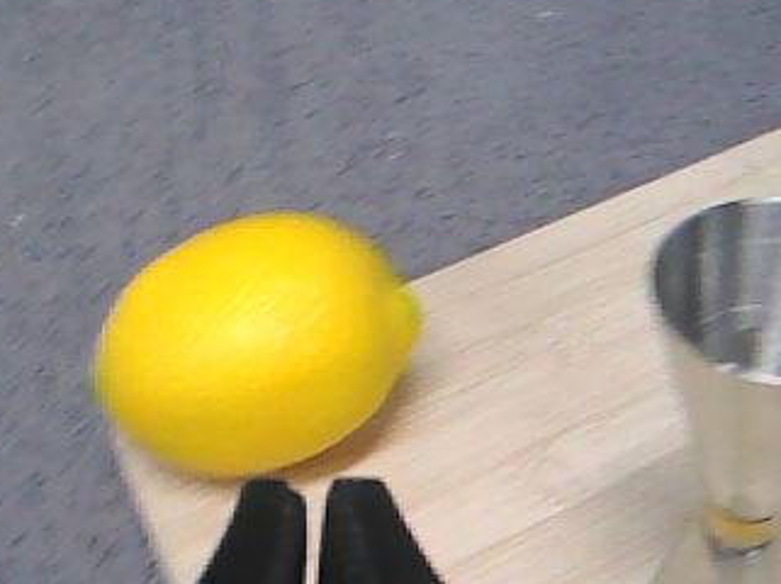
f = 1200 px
Prompt: If this photo were rotated 180 degrees, which side would the lemon at pixel (256, 341) be on, left or right?
Options: left | right
Response: right

Prompt: In normalised coordinates running from -1 at the left edge to +1 at the right edge, is the lemon at pixel (256, 341)'s horizontal coordinate positive or negative?
Options: negative | positive
Response: negative

